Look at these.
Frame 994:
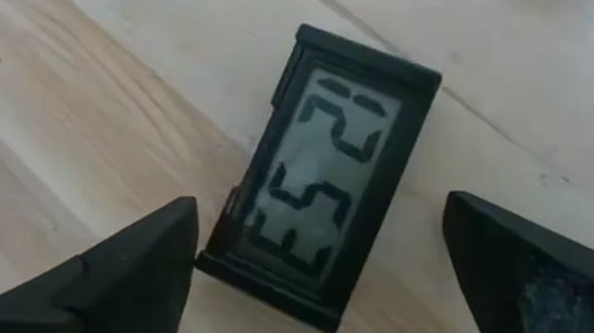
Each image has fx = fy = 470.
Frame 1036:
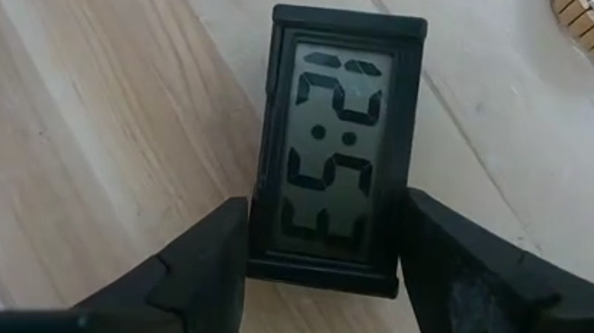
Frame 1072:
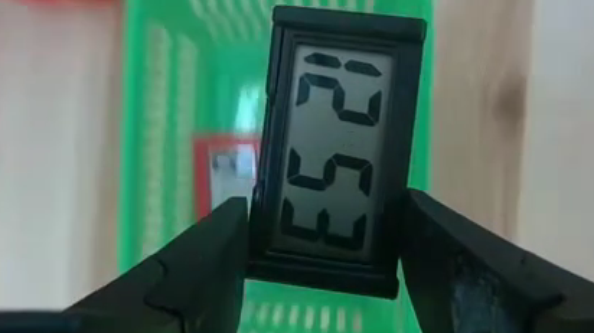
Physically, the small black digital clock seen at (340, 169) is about 6.4 cm in length.
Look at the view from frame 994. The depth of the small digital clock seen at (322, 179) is 10.8 cm.
